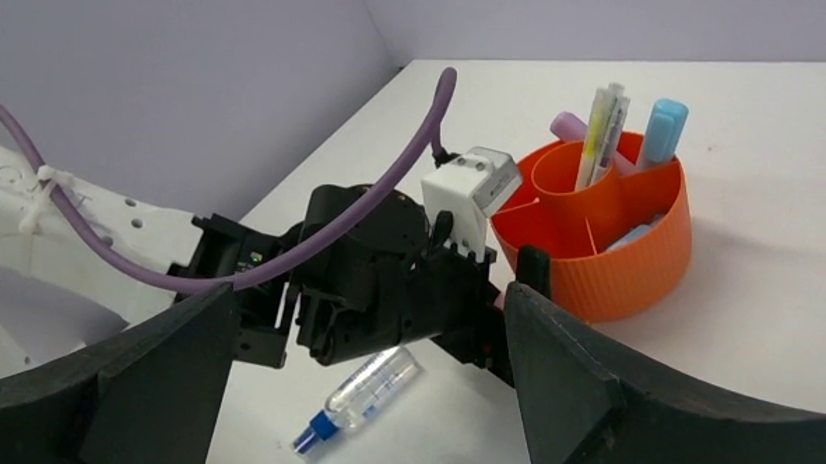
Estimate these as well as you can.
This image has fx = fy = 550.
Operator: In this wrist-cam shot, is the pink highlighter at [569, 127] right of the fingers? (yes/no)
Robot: yes
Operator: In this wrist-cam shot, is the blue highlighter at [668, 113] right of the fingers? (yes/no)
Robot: yes
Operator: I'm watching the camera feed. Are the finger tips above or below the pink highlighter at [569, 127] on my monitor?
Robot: below
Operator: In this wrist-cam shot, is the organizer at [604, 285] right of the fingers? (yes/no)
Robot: yes
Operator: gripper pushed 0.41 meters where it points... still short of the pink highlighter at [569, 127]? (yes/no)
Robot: no
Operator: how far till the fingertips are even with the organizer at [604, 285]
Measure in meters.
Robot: 0.14 meters
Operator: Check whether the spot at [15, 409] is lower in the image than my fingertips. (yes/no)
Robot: yes
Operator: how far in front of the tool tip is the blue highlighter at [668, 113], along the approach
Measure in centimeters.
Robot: 22 centimeters
